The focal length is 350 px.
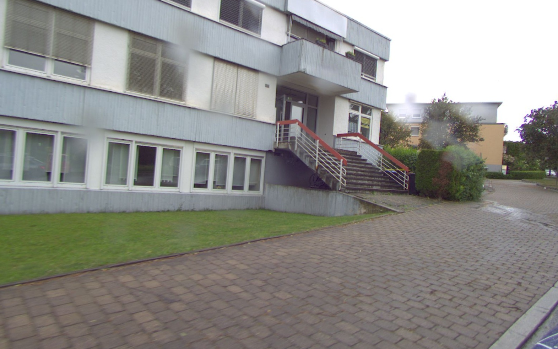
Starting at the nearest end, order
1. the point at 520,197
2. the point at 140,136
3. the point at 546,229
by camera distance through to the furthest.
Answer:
1. the point at 546,229
2. the point at 140,136
3. the point at 520,197

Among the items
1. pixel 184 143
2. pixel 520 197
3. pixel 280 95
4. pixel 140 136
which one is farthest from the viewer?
pixel 520 197

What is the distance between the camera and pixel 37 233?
6.51m

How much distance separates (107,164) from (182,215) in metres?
3.13

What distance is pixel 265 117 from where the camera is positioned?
15109mm

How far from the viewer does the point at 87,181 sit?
10.7 m

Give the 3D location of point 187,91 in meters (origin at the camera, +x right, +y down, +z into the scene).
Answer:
(-3.36, -2.94, 12.78)

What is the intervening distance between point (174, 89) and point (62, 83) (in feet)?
11.7

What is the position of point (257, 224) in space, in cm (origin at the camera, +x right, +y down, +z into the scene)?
(-55, 121, 897)

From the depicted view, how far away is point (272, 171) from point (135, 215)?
22.5 feet

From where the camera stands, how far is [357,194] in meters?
11.8

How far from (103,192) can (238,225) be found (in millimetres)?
5163

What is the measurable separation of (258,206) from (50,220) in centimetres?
823

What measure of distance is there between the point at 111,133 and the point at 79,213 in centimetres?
262

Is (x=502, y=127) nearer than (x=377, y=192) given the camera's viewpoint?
No

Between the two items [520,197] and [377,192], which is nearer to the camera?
[377,192]

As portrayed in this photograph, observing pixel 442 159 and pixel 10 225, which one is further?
pixel 442 159

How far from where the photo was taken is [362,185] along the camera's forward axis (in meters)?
13.3

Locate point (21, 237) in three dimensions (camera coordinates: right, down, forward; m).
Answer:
(-4.59, 1.08, 6.13)

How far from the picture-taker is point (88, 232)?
6.83m

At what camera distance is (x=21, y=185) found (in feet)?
31.6

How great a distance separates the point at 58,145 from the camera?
1019cm

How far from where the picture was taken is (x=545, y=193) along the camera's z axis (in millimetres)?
20965
